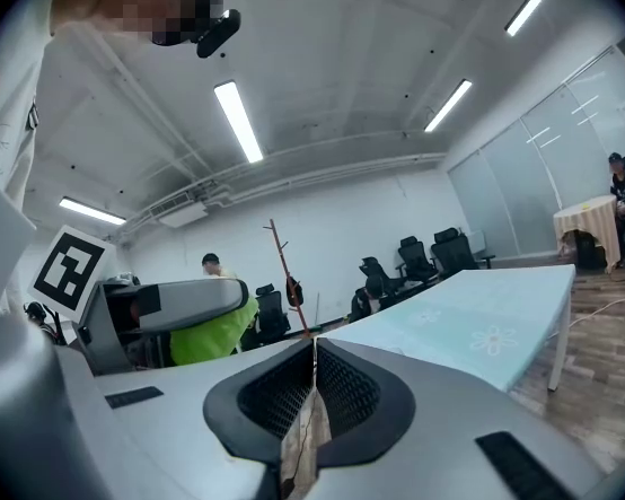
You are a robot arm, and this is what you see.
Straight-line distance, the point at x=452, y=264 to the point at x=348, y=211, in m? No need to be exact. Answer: 2.07 m
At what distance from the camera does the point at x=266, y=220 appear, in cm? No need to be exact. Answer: 322 cm
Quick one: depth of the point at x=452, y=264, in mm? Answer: 1704 mm
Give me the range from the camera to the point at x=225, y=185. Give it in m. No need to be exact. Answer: 2.74 m
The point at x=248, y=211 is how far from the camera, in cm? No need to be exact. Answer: 326 cm
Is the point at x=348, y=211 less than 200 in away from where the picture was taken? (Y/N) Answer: Y
